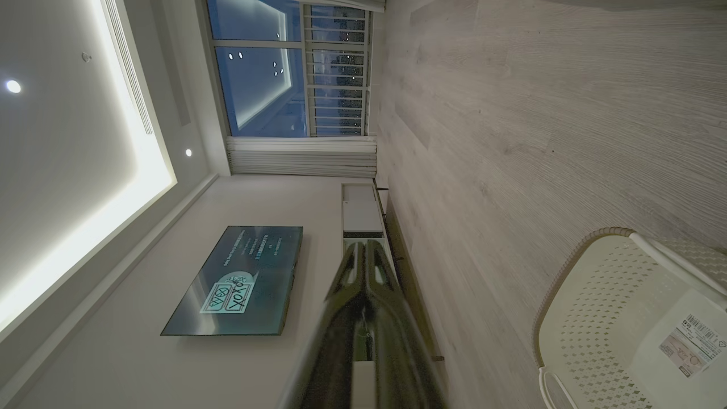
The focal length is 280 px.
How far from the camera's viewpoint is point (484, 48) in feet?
3.303

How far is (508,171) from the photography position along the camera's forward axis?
34.44 inches

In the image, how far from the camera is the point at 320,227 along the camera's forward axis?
284.7 centimetres

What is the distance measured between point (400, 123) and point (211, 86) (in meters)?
2.704

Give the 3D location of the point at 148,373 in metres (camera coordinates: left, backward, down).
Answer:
(1.150, -1.483, 0.904)

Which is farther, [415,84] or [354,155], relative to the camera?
[354,155]

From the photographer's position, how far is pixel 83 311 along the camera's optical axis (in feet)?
5.889

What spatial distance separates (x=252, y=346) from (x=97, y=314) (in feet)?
3.735

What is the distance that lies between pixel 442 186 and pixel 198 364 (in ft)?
5.364

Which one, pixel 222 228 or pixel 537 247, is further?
pixel 222 228

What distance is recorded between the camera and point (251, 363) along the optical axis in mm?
1551

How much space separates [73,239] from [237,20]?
3.129m

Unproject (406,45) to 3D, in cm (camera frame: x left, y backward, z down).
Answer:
(-34.8, -222.8, -126.4)

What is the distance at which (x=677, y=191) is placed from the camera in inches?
16.29

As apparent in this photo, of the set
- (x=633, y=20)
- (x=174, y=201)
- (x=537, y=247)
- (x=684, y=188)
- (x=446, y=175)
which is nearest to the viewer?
(x=684, y=188)

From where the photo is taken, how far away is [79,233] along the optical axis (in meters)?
2.269

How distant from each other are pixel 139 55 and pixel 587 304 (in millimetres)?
4251

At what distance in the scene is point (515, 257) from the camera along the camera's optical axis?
2.741ft

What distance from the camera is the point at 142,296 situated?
1968 mm

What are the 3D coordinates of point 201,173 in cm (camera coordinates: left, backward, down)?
(219.4, -383.4, -42.6)

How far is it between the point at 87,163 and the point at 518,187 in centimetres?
332.1

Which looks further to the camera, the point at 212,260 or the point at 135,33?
the point at 135,33

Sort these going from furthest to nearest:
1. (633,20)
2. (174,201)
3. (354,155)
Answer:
(354,155), (174,201), (633,20)
